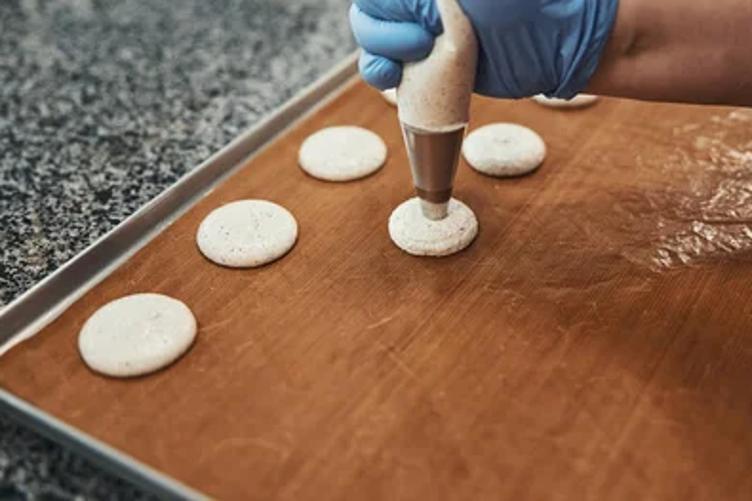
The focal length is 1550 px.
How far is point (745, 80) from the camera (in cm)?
70.0
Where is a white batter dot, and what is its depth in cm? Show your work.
Position in the image: (136, 336)
Opposite edges: (79, 349), (195, 320)
Size in pixels = √((195 − 79)² + (349 − 320)²) = 120 px
True size ≈ 4.9 cm
Depth = focal length × true size ÷ size in pixels = 1550 × 4.9 ÷ 120 = 63.3 cm
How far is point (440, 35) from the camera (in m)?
0.649
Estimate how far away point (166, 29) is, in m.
0.889
